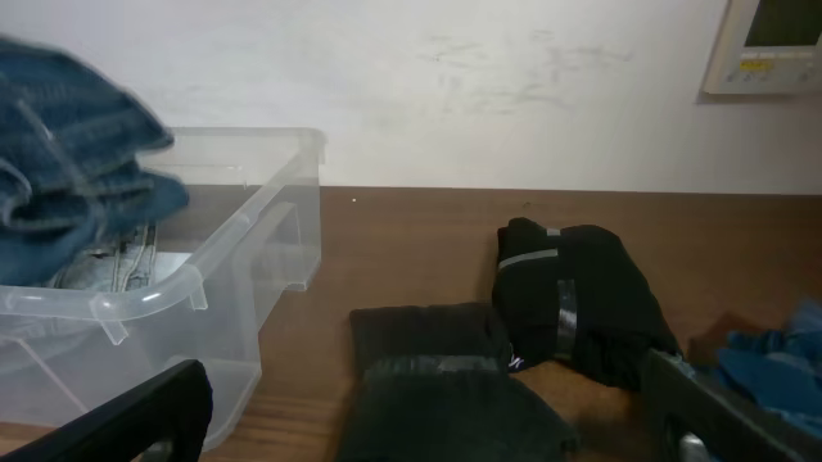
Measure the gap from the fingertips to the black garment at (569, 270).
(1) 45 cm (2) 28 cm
(2) 28 cm
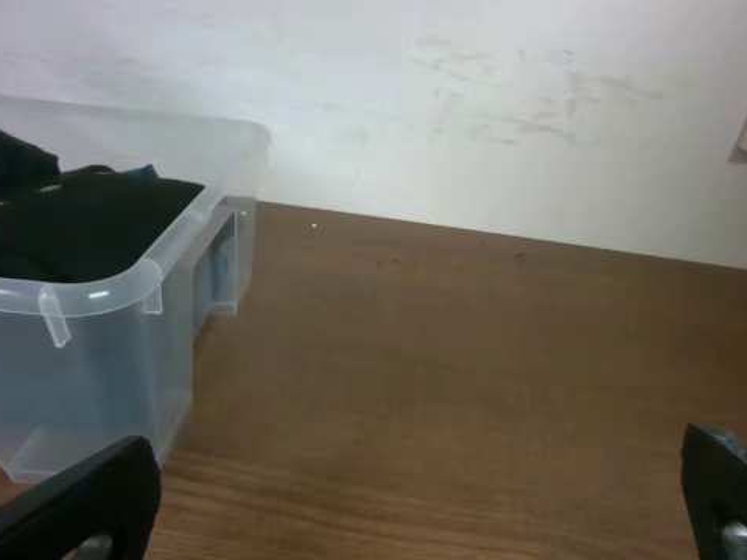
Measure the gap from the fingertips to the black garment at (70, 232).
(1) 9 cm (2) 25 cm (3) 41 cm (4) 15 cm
(2) 25 cm
